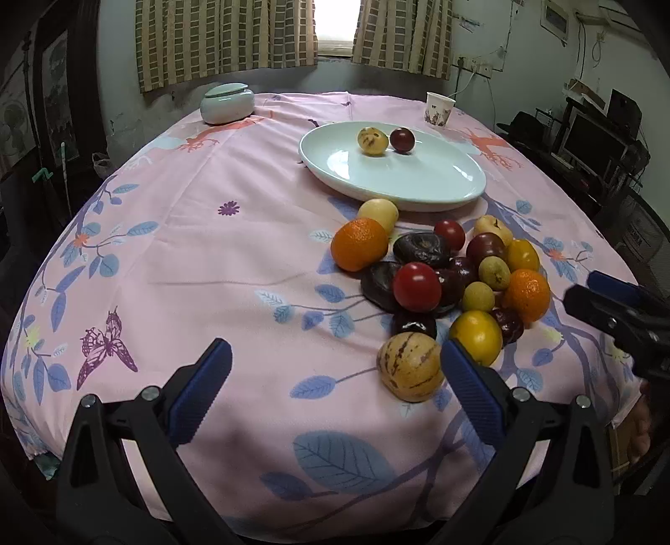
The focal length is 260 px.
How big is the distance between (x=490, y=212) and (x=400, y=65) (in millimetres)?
968

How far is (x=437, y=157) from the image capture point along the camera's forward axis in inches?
14.37

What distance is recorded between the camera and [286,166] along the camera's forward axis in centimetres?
33.4

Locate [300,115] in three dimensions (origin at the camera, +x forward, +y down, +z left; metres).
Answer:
(0.524, -0.351, 0.081)

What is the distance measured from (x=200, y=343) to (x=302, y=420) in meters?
0.087

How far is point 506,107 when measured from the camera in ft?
3.402

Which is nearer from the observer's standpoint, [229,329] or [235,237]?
[229,329]

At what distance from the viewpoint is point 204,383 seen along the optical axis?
8.0 cm

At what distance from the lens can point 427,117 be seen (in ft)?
1.707

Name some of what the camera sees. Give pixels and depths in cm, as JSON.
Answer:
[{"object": "pale oval plate", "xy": [397, 180], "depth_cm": 31.0}, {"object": "lidded pale green jar", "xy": [226, 103], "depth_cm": 46.5}, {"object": "striped melon", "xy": [410, 366], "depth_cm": 12.0}, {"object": "dark red plum", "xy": [402, 139], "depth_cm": 35.2}, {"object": "striped yellow fruit", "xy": [372, 141], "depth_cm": 34.1}, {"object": "paper cup", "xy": [438, 108], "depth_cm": 48.3}]

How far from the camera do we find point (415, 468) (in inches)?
3.86

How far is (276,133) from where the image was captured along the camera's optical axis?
416 millimetres

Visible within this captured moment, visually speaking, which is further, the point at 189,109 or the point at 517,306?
the point at 189,109

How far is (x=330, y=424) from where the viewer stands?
0.392 ft

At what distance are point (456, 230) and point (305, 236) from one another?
14.0 centimetres

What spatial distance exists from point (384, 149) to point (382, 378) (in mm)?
326

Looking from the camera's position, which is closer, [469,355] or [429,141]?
[469,355]

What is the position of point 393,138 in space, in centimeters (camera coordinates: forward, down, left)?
(35.5, -19.7, -8.9)
